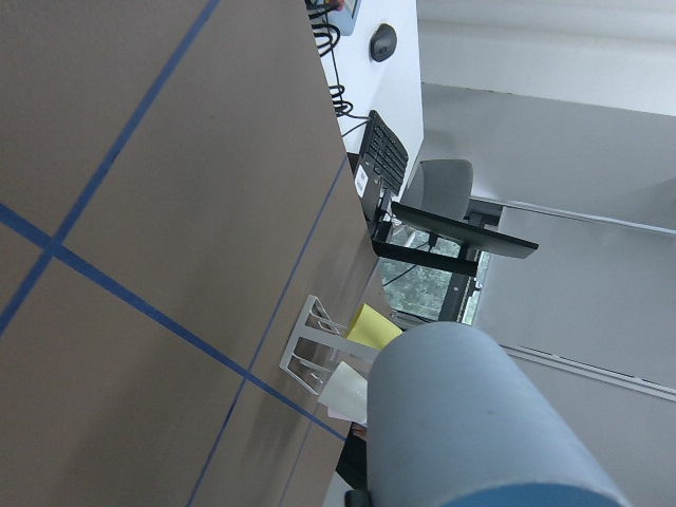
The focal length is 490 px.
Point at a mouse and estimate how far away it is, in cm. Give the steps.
Location: (383, 41)
Edge pixels: (375, 59), (391, 26)
Apparent span = sqrt((391 - 375)^2 + (59 - 26)^2) = 37 px
Real span: about 8.8 cm
Depth = focal length * real span / apparent span = 490 * 8.8 / 37 = 116.5 cm
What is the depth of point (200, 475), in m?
0.631
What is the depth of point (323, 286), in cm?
89.4
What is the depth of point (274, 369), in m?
0.771
